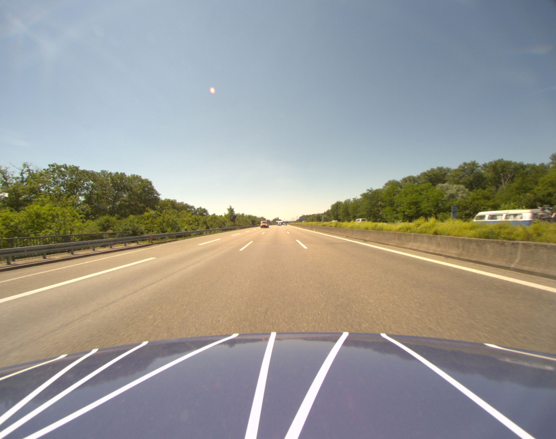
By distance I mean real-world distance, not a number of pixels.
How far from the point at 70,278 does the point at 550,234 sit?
47.4 feet

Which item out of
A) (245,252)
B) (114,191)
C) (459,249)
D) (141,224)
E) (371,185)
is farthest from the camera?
(371,185)

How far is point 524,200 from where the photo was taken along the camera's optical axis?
3599 cm

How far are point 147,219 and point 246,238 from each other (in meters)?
12.9

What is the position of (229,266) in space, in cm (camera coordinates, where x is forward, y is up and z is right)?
(825, -186, -192)

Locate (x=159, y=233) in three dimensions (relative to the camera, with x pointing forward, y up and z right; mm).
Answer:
(22817, -1535, -12875)

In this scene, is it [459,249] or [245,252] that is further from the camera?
[245,252]

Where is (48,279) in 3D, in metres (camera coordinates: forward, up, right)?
(6.79, -1.98, -7.55)

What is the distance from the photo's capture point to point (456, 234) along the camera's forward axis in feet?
30.1

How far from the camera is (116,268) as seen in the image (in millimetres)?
8430

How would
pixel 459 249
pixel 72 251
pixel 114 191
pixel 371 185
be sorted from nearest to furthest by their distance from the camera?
pixel 459 249 < pixel 72 251 < pixel 114 191 < pixel 371 185

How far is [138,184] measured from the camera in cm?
5882

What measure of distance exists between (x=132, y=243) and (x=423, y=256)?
2123 cm

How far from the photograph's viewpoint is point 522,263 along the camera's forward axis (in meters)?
6.10

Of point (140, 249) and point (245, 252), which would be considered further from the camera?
point (140, 249)

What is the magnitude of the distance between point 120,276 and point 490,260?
1230 centimetres

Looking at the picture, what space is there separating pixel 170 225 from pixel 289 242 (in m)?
16.7

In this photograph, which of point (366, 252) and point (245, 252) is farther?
point (245, 252)

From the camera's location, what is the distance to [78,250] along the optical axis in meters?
12.4

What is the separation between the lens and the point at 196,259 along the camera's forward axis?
1024cm

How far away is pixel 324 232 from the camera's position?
2683cm

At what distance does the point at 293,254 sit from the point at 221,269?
410 centimetres

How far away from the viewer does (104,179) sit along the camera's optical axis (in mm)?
47662
